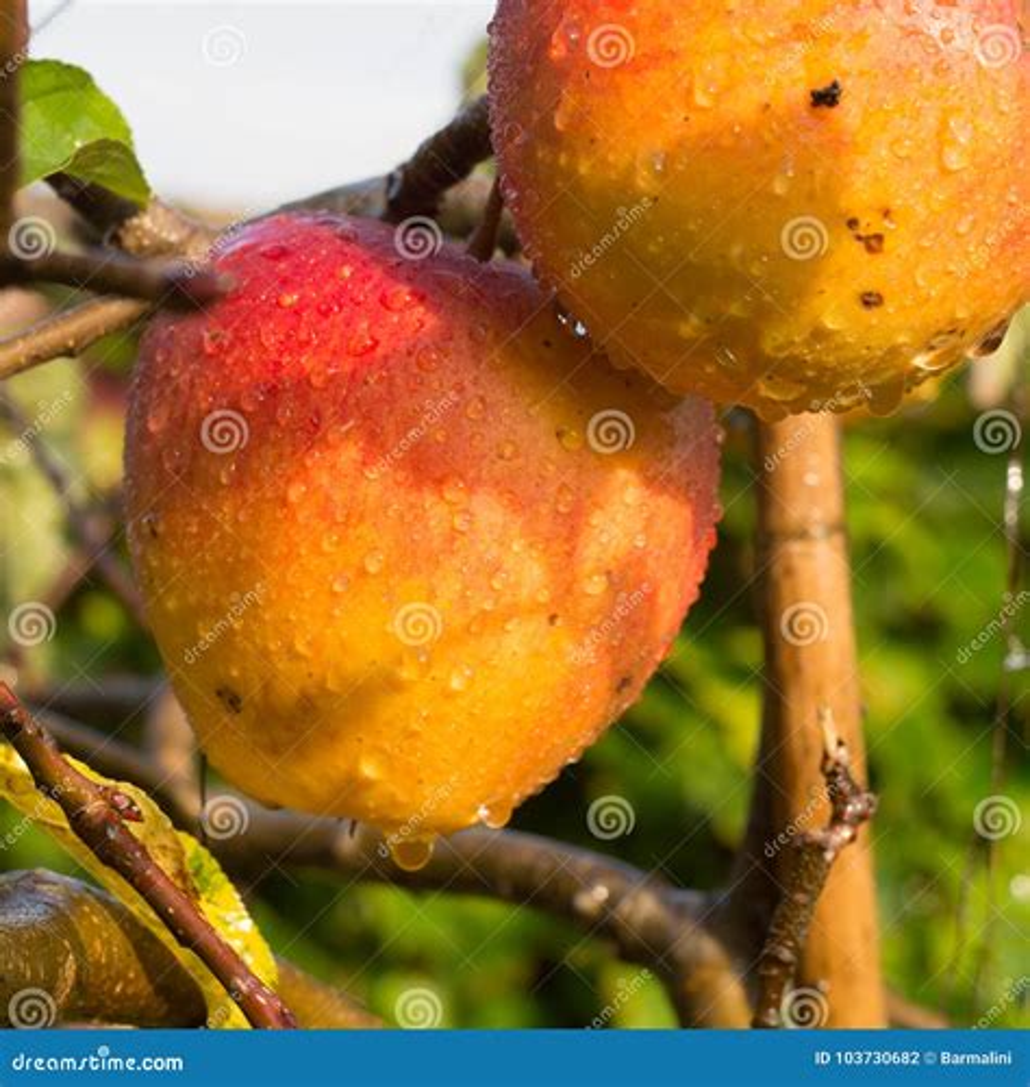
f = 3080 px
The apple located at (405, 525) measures 0.08 m across.
